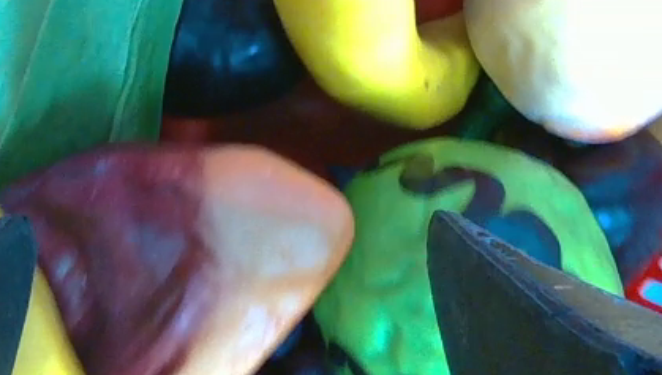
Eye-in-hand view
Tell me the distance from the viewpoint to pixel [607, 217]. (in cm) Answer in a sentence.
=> It's roughly 22 centimeters from the lens.
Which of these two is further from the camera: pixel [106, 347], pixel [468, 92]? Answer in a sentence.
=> Pixel [468, 92] is further.
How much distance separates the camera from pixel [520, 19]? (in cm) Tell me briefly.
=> Estimated at 21 centimeters.
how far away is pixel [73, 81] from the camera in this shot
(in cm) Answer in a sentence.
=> The camera is 17 centimeters from pixel [73, 81].
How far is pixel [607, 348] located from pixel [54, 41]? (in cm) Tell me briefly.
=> Roughly 14 centimeters in a straight line.
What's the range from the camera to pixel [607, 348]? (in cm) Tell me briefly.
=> Looks like 8 centimeters.
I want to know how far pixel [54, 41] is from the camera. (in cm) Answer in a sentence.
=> It's 16 centimeters away.
